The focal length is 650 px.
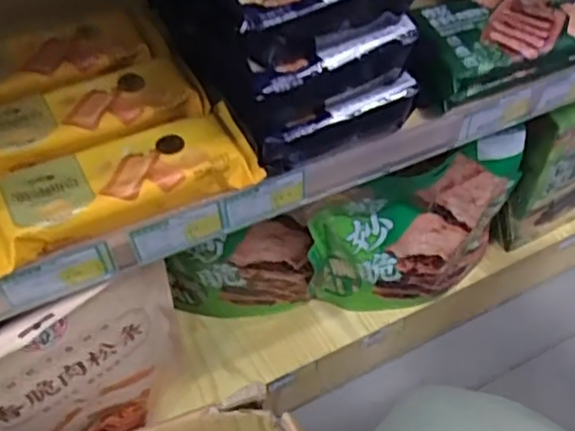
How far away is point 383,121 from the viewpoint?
0.560 meters

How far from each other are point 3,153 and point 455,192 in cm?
46.2

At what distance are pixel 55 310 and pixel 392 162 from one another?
303mm

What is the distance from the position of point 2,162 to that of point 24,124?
0.042 metres

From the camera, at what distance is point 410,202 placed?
2.469 feet

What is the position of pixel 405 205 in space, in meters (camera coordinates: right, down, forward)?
(0.137, -0.011, 0.754)

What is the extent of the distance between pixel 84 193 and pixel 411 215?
0.389 m

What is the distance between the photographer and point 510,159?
731 millimetres

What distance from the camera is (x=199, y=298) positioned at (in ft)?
2.695

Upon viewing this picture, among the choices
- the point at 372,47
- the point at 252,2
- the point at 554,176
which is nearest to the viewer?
the point at 252,2

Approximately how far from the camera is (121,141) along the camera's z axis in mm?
530

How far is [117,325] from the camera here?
0.609 metres

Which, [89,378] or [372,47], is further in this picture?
[89,378]

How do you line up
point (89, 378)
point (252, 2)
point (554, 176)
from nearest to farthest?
point (252, 2), point (89, 378), point (554, 176)

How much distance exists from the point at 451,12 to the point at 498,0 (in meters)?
0.052

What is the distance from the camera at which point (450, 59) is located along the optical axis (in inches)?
22.78

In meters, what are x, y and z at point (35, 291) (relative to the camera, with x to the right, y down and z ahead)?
(-0.183, 0.058, 0.504)

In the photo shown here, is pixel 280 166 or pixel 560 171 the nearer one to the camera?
pixel 280 166

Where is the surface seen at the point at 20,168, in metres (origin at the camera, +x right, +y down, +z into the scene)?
(-0.196, -0.031, 0.528)

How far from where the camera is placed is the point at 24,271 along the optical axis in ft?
1.575

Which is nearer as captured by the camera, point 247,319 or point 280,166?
point 280,166

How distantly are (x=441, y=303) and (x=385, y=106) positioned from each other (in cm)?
40.7

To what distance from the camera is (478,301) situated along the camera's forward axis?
93.8 cm
